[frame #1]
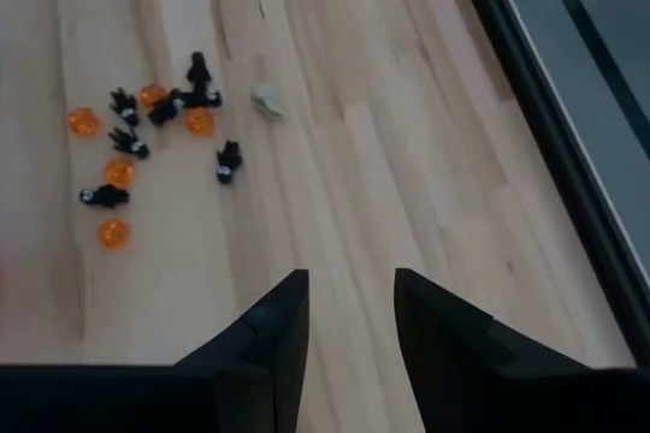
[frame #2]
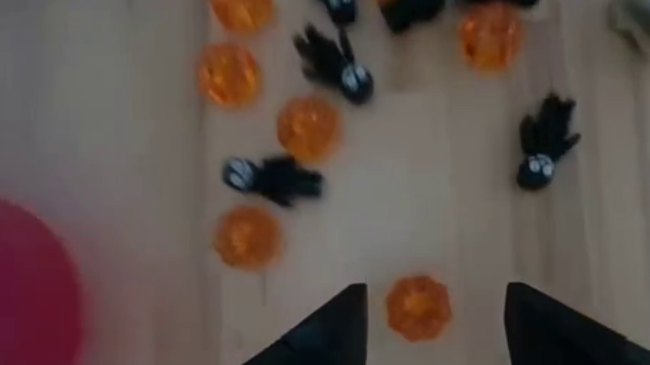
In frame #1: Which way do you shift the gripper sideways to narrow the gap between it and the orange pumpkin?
Left
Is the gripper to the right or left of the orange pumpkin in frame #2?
Left
